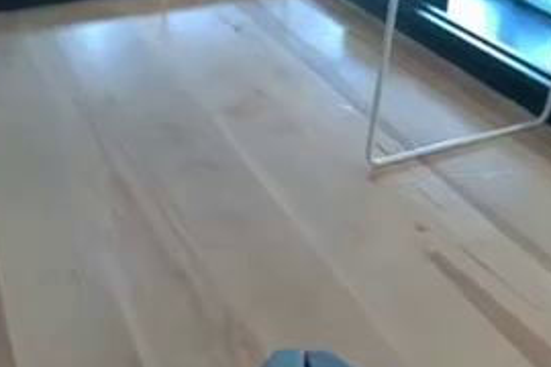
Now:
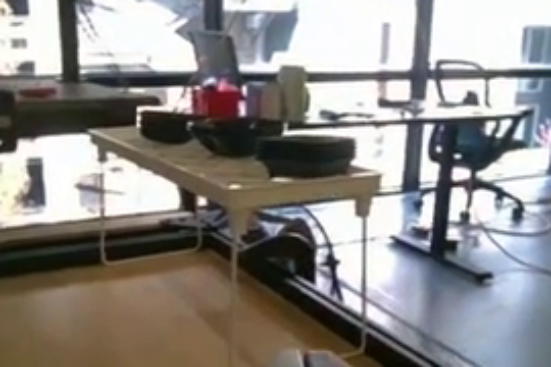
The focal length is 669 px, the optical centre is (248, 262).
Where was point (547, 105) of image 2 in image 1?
out of view
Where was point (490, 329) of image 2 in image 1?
out of view
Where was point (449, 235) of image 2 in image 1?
out of view
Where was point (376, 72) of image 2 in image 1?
out of view
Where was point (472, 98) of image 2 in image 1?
out of view
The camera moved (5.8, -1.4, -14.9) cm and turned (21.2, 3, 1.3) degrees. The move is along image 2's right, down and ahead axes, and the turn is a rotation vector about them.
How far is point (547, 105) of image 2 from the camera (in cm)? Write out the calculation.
In image 1: out of view, so can't triangulate
Depth by eye ≈ 439.9 cm
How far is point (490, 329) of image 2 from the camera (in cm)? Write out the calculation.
In image 1: out of view, so can't triangulate
Depth by eye ≈ 262.5 cm
